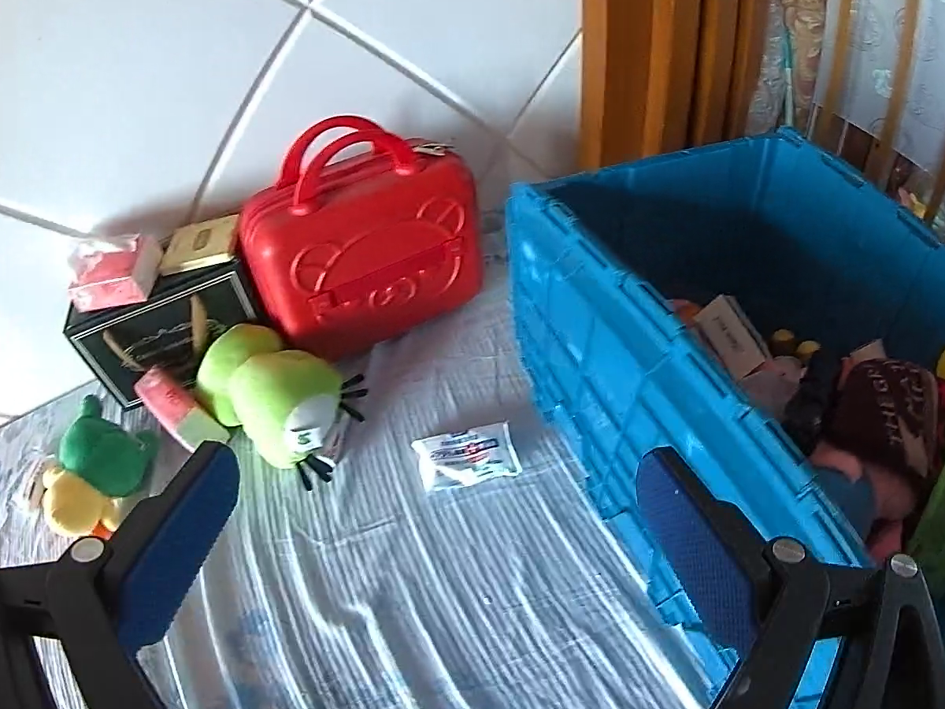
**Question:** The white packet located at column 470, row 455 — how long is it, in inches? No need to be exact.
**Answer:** Looks like 4 inches.

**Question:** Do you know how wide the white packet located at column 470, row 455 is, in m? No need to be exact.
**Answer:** Just about 0.06 metres.

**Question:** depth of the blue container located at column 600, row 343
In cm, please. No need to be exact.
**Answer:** It's roughly 31 centimetres from the lens.

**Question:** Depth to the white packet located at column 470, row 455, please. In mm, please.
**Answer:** Looks like 528 millimetres.

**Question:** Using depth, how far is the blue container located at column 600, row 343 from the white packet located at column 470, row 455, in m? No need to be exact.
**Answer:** Looks like 0.27 metres.

